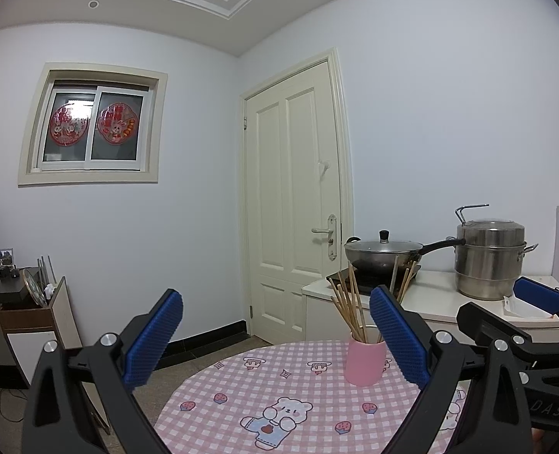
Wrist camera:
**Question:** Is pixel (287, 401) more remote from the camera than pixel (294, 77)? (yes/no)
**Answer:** No

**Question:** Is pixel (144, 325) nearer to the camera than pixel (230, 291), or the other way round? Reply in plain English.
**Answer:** Should be pixel (144, 325).

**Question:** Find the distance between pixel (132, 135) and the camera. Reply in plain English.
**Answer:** Estimated at 4.5 ft.

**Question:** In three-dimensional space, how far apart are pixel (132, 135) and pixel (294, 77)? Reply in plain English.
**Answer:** Straight line: 4.0 ft.

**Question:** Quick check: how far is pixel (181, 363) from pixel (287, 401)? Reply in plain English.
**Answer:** That's roughly 4.7 ft.

